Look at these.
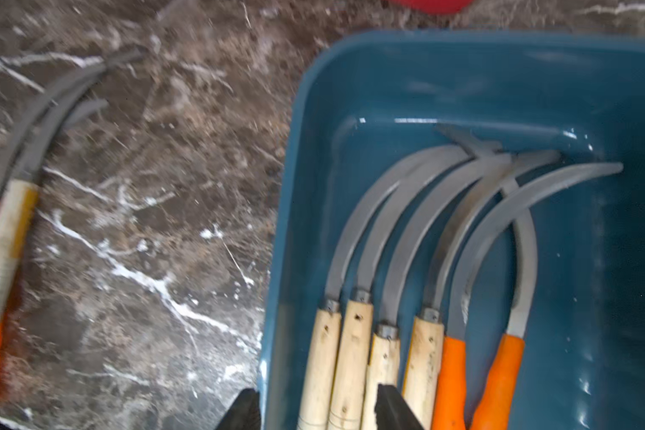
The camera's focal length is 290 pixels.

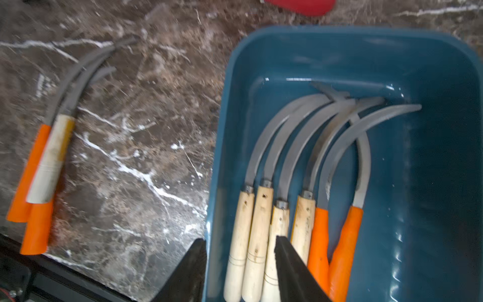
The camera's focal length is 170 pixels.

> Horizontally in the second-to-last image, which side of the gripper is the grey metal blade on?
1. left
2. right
2
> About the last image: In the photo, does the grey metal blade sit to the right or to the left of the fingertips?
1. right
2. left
1
